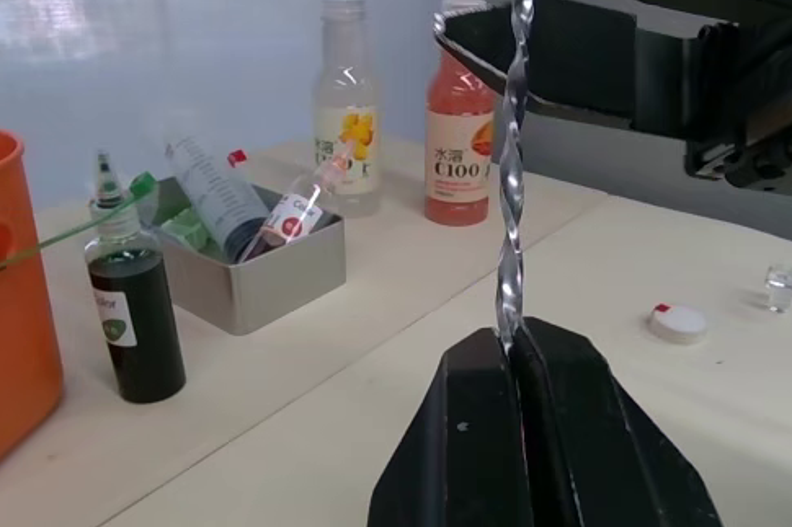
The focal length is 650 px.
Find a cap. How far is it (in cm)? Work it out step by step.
Location: (678, 323)
Edge pixels: (649, 321), (706, 327)
Span in the image = √((706 - 649)² + (327 - 321)²) = 57 px
True span ≈ 3.9 cm
Distance from the camera = focal length × true span / span in the image = 650 × 3.9 / 57 = 44.5 cm
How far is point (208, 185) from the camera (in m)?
0.49
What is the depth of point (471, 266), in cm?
54.2
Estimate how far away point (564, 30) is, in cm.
15.9
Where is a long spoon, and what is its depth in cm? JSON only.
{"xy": [513, 139], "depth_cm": 11.1}
